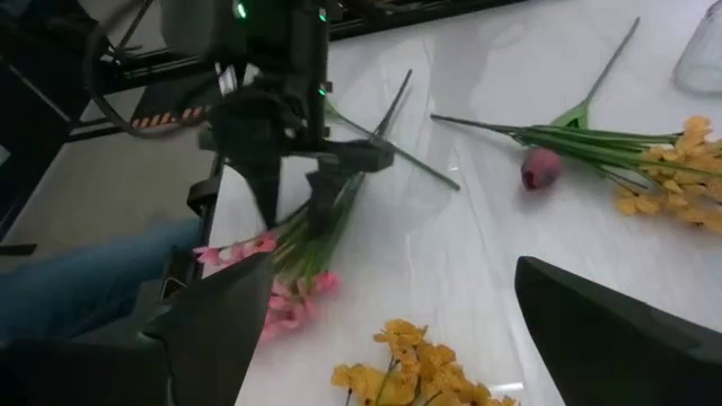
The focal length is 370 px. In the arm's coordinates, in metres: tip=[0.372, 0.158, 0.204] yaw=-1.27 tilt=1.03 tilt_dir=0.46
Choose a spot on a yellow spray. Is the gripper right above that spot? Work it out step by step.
Yellow spray: pixel (417, 372)
Spot straight below the gripper: (445, 384)
Error right in the image: about -0.018 m
Error up in the image: about 0.009 m
Image right, in the arm's axes = (cos(yaw), sin(yaw)) = (cos(-1.27), sin(-1.27)) = (0.296, -0.955)
Image up, in the arm's axes = (-sin(yaw), cos(yaw)) = (0.955, 0.296)
Move = error right * image right + error up * image up = -0.018 * (0.296, -0.955) + 0.009 * (0.955, 0.296) = (0.003, 0.020) m
Target = tip + move = (0.372, 0.158) + (0.003, 0.020) = (0.375, 0.178) m
Distance to move = sqrt(0.003^2 + 0.020^2) = 0.02022 m
Lined up (within 0.02 m)? 0.02022 >= 0.02, so no
